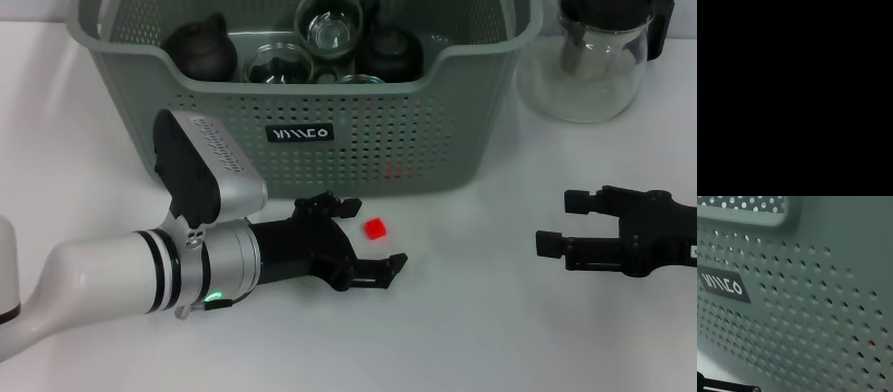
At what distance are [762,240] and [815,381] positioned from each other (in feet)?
0.321

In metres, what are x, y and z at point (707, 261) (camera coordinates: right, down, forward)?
(-0.055, -0.020, 0.365)

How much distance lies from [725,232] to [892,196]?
0.395ft

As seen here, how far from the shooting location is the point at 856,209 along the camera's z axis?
24.2 centimetres

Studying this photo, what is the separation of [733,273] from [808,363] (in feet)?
0.225

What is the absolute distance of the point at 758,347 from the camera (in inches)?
15.09

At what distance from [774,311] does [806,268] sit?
0.184 feet

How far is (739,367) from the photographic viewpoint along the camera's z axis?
434 millimetres

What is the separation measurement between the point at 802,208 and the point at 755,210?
12.43 inches

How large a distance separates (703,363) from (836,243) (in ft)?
0.850

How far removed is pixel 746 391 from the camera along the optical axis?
37.5cm

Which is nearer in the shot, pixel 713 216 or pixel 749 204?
pixel 713 216

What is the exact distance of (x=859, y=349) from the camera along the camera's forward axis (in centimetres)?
30.0

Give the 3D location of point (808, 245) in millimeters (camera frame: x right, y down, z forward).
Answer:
(6, -23, 278)

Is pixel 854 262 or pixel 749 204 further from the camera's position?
pixel 749 204

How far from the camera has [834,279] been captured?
0.921ft

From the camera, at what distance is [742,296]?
1.167 feet

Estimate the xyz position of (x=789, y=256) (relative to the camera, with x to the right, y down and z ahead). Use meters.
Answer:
(-0.003, -0.019, 0.294)

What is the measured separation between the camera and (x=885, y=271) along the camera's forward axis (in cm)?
25.5

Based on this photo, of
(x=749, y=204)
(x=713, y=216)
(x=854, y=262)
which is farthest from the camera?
(x=749, y=204)

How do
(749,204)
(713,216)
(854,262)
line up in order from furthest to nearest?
(749,204), (713,216), (854,262)

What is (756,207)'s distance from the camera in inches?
22.52
